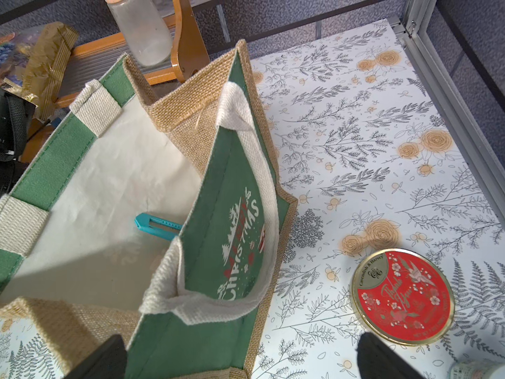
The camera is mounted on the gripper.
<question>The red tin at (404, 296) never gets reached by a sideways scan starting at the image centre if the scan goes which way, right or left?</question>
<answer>Left.</answer>
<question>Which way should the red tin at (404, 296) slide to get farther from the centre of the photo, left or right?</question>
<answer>Right.</answer>
